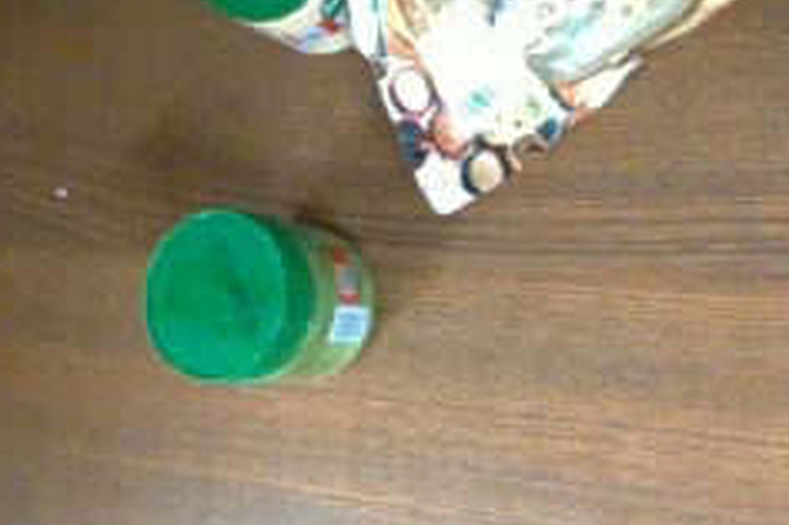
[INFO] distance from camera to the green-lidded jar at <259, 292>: 410 millimetres
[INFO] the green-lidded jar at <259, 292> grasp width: 61 millimetres
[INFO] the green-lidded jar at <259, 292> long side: 94 millimetres
